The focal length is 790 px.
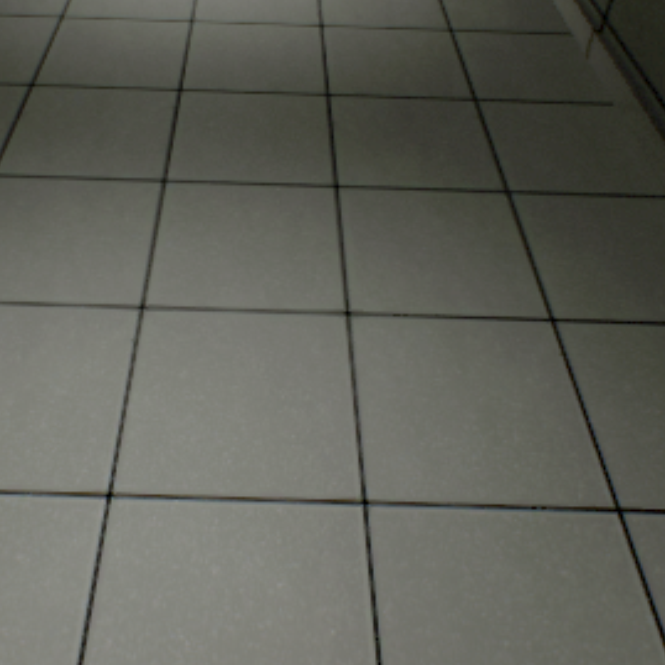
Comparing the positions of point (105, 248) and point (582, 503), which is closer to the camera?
point (582, 503)

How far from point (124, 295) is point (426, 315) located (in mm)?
743

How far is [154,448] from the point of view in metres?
1.65

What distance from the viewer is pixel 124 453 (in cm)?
164

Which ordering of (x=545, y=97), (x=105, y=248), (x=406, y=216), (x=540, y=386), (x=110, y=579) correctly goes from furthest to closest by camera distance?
(x=545, y=97)
(x=406, y=216)
(x=105, y=248)
(x=540, y=386)
(x=110, y=579)

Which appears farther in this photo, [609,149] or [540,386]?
[609,149]

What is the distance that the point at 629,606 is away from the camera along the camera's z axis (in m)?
1.55

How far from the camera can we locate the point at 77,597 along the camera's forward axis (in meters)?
1.44

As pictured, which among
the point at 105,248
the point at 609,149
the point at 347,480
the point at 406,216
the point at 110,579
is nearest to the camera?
the point at 110,579

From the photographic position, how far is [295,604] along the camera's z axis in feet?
4.86

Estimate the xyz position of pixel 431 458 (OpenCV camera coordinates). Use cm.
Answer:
(19, 25, 171)

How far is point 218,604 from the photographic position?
1464 mm

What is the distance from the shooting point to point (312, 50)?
2.80 meters

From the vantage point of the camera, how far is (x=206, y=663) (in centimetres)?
140

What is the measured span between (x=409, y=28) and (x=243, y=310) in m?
1.62

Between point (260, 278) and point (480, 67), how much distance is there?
1.35 m

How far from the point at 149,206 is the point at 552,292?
109 centimetres

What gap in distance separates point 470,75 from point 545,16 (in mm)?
624

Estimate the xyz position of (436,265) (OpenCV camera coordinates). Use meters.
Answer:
(0.26, -0.19, 2.10)

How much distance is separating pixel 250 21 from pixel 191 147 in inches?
34.1

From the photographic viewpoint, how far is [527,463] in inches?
68.0

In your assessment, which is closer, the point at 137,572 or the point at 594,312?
the point at 137,572

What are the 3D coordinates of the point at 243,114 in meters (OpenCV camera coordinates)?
(-0.29, -0.71, 2.49)
